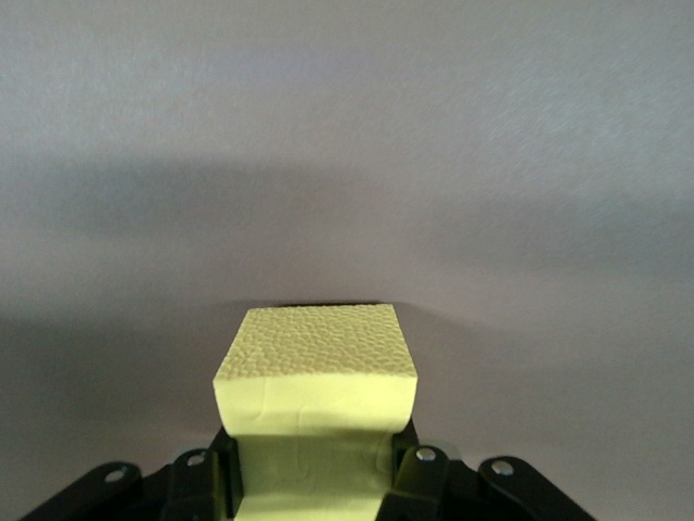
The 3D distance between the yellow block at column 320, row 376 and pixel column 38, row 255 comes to 0.16 m.
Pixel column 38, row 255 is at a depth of 0.19 m.
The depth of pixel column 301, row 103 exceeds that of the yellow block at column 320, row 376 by 0.05 m.
